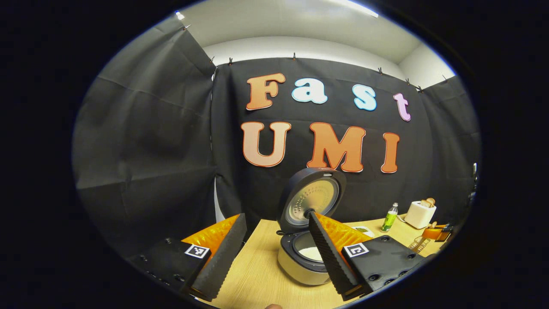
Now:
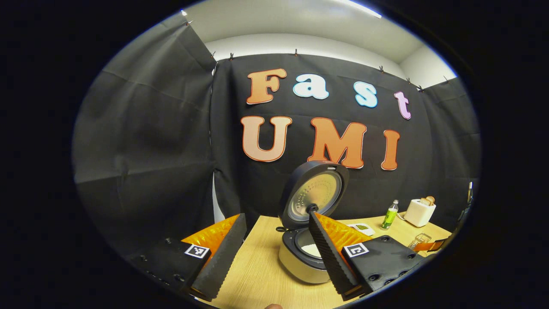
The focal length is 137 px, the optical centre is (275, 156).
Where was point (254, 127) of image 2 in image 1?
[254, 133]
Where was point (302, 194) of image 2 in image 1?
[299, 199]
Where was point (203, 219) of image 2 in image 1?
[205, 224]
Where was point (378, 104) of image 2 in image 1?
[377, 107]
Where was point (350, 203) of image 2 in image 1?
[349, 206]
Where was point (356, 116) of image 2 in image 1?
[355, 120]
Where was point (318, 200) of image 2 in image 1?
[316, 205]
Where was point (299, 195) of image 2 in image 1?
[296, 200]
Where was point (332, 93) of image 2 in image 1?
[331, 97]
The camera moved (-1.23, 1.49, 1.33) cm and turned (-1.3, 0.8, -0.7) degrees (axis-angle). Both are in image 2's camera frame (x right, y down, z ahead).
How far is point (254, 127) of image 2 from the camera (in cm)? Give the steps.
Same point in image 1: (254, 133)
Lens distortion: small
Without the rotation = (254, 133) rotated by (1.3, -0.8, 0.7) degrees = (252, 129)
Parallax in x = 252 − 254 = -2 px, too small to triangulate
Estimated depth ≈ 84.1 cm
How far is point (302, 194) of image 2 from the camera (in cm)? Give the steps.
Same point in image 1: (299, 199)
Lens distortion: too large to triangulate
Estimated depth ≈ 36.4 cm
